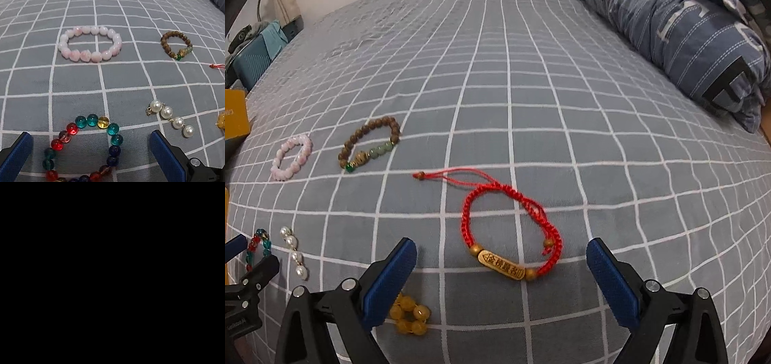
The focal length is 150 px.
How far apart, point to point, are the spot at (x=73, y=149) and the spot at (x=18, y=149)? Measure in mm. 45
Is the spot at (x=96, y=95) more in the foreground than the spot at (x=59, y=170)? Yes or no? no
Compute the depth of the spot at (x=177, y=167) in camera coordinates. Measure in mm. 68
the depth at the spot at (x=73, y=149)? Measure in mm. 108
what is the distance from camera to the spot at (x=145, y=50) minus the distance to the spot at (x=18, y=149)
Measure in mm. 102
